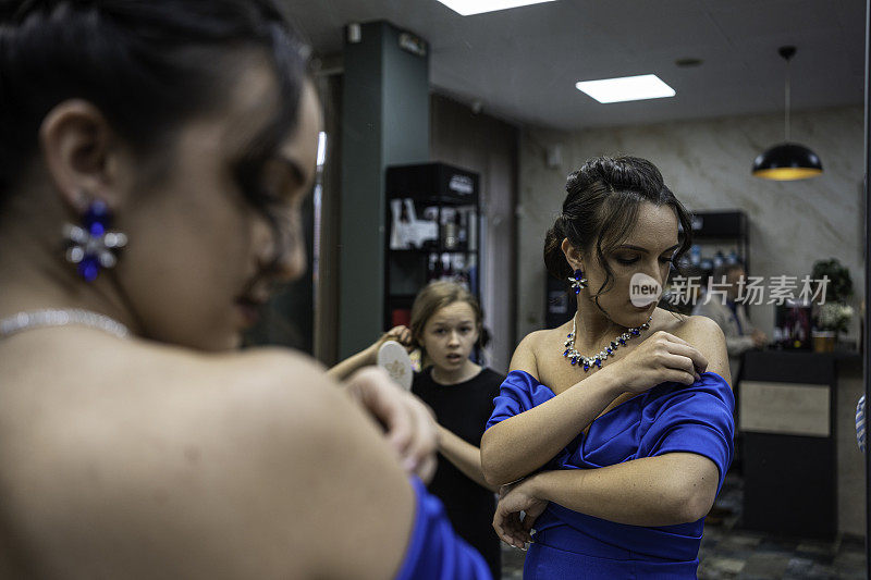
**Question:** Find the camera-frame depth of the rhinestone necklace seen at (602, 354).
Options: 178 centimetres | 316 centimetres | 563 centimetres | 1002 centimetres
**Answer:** 178 centimetres

